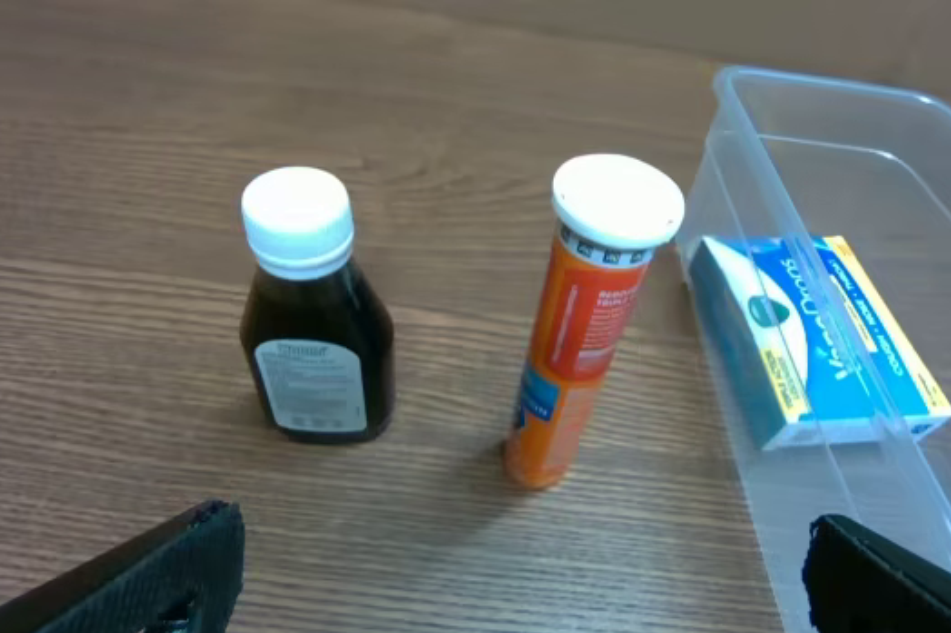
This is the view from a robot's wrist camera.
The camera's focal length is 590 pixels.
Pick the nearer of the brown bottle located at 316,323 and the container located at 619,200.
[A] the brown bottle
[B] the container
B
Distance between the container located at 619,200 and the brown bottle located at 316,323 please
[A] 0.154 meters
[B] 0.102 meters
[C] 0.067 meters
B
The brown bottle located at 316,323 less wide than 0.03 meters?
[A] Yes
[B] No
B
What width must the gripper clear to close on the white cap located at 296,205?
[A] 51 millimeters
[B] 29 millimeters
B
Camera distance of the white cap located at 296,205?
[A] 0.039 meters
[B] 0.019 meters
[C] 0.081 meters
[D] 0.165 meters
D
